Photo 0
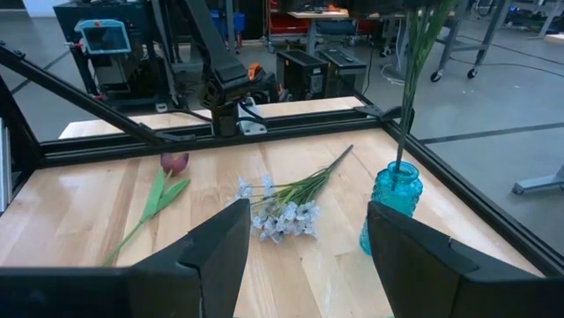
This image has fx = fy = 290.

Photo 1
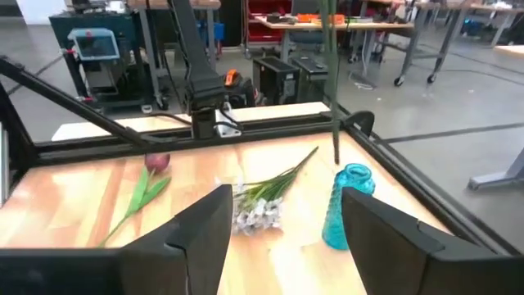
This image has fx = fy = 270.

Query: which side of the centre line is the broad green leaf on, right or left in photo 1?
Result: left
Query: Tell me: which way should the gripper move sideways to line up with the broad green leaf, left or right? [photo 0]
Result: left
